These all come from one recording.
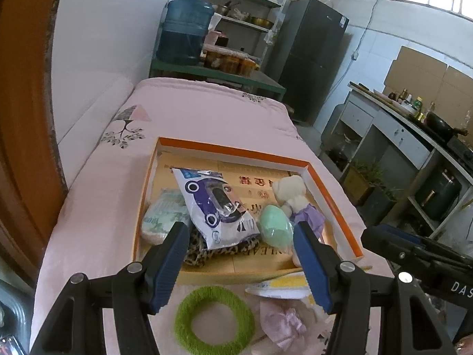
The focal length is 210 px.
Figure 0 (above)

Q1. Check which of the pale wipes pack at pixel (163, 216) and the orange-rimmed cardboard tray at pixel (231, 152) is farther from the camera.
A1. Farther: the orange-rimmed cardboard tray

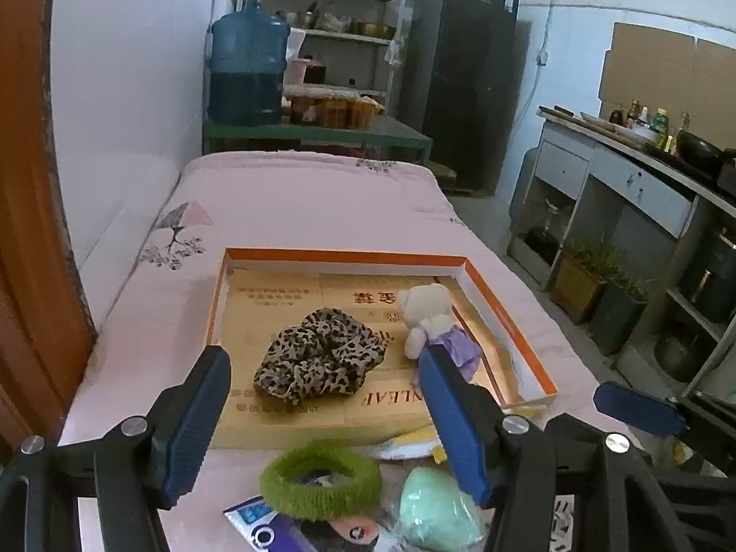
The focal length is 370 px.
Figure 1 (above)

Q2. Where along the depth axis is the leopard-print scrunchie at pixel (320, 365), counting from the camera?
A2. Its depth is about 28.9 cm.

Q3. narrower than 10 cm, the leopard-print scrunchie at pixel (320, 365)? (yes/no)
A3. Yes.

